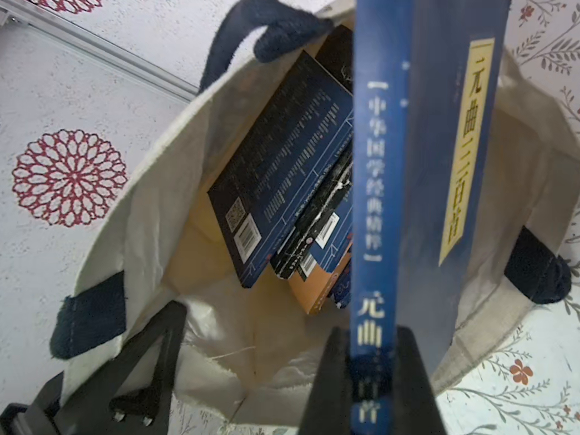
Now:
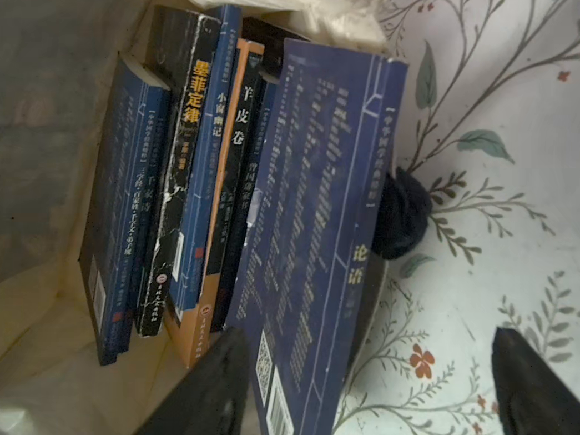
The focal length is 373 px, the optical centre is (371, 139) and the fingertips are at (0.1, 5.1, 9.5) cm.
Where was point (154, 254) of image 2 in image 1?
[312, 222]
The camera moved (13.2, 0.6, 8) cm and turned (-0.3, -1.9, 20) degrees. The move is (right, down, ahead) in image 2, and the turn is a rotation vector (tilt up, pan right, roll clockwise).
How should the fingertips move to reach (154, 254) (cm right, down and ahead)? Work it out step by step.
Match in image 1: (312, 222)
Lens distortion: small
With the camera's turn undone = (312, 222) rotated by (0.3, 1.9, -20) degrees = (356, 233)
Disparity in x = 356 - 154 = 202 px
Pixels from centre = 356 - 371 = -15 px
Depth = (focal length × move right - pixels from centre × move ahead) / disparity = (373 × 13.2 - (-15) × 8) / 202 = (4923.6 - (-120)) / 202 = 5043.6 / 202 = 25.0 cm
Right of the camera ≈ -14.6 cm
Down from the camera ≈ 7.2 cm
Offset = (right, down, depth) - fingertips = (-14.6, 7.2, 25.0) - (0.1, 5.1, 9.5) = (-14.7, 2.1, 15.5) cm
If I closed now, would that point be between the fingertips? no
